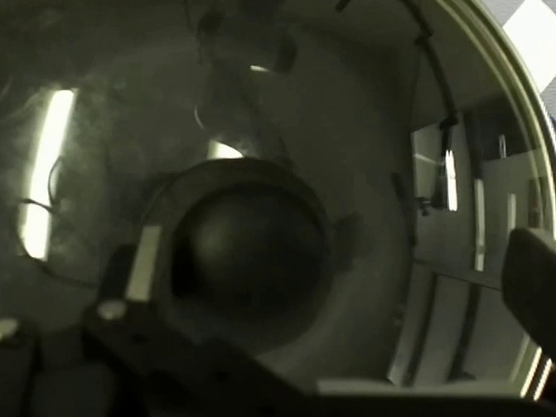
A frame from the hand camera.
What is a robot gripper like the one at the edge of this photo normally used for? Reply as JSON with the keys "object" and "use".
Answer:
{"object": "robot gripper", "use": "grasping and holding objects"}
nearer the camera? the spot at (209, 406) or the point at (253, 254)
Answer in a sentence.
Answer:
Comparing the spot at (209, 406) with the point at (253, 254), the nearer to the camera is the spot at (209, 406).
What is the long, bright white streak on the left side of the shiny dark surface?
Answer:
It looks like the reflection of a light.
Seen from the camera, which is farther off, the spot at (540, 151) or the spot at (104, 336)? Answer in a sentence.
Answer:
Of the two, the spot at (540, 151) and the spot at (104, 336), the farther is the spot at (540, 151).
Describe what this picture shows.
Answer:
A close-up of a dark, shiny, rounded surface with a round dark shape near the middle, reflecting bright lights and parts of a room, with black gripper parts in the foreground.
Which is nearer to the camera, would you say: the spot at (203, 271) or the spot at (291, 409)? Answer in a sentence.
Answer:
In the depth comparison of the spot at (203, 271) and the spot at (291, 409), the closer one is the spot at (291, 409).
